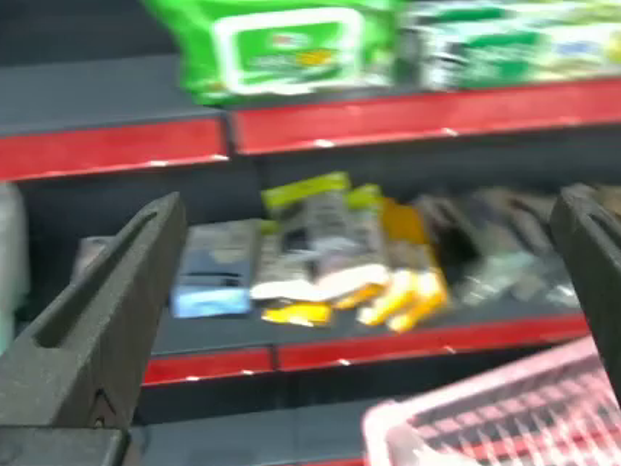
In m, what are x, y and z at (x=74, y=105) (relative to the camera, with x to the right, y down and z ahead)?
(-0.230, -0.125, 0.473)

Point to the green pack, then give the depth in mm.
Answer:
(280, 31), 387 mm

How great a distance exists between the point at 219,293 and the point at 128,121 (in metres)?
0.393

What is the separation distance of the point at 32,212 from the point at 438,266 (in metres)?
0.734

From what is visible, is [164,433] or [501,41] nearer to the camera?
[501,41]

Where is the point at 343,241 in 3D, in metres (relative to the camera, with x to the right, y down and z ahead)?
(0.055, 0.015, 0.774)

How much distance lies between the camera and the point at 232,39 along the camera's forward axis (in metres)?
0.390

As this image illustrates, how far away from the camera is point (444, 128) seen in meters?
0.449

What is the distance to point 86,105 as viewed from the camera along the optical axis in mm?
471

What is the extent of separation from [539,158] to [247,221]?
1.809 feet

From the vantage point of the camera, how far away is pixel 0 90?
0.514 m

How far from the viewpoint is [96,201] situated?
88.2cm

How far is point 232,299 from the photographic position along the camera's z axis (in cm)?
77.9

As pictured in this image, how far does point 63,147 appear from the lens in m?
0.453

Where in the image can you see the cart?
(505, 417)

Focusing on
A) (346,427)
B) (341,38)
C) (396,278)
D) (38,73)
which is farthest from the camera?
(346,427)

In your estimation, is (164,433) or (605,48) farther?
(164,433)

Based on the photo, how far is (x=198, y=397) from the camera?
42.46 inches

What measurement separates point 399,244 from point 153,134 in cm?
47.6
